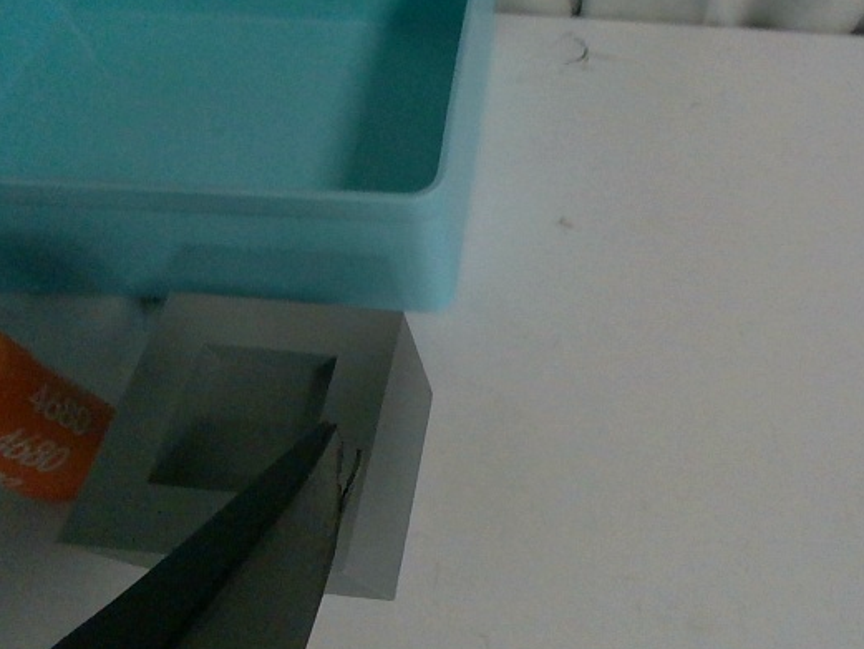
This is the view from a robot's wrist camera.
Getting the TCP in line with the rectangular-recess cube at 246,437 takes 11 cm to the left and 9 cm down.
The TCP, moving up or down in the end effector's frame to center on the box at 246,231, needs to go 5 cm down.
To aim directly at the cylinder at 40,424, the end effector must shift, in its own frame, down.
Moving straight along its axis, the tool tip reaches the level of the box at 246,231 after 16 cm.
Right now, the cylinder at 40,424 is 24 cm from the gripper tips.
